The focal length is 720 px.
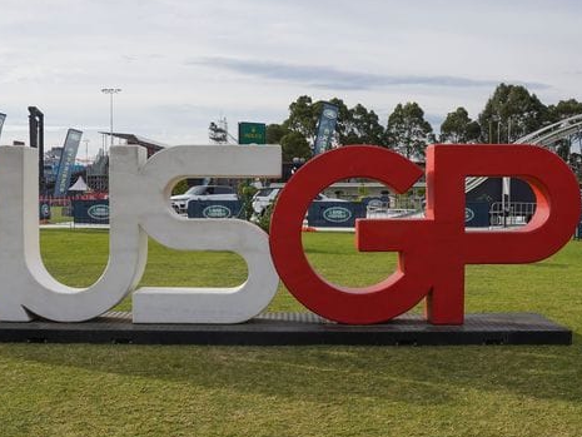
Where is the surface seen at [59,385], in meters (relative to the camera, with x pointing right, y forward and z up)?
(-1.71, 5.34, -1.23)

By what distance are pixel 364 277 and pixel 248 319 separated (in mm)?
5320

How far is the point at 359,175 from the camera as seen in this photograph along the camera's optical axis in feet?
22.7

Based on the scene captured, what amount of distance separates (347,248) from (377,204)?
15.5 meters

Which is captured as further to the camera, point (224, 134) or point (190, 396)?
point (224, 134)

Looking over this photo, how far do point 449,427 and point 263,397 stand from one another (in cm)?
132

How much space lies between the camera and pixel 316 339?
6664mm

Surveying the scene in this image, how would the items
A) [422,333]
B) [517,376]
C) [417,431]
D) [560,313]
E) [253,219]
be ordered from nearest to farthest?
[417,431], [517,376], [422,333], [560,313], [253,219]

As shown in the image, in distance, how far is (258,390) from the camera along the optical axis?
5225mm

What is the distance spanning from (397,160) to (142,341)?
2914mm

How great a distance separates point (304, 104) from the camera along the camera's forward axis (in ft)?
210

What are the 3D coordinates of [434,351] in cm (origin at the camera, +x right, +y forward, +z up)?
(128, 645, -118)

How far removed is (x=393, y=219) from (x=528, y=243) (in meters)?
1.31

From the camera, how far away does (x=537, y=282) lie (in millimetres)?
11282

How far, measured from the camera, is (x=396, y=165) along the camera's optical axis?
678cm

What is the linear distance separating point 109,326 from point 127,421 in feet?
8.25

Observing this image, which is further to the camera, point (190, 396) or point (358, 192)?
point (358, 192)

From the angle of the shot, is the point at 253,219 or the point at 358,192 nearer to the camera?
the point at 253,219

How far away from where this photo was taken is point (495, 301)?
9.38m

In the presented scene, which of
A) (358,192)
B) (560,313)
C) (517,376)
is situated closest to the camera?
(517,376)

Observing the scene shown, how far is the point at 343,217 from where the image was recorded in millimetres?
28384

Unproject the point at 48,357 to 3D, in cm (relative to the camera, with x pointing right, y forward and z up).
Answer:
(-208, 619, -119)

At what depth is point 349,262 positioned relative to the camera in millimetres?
14465
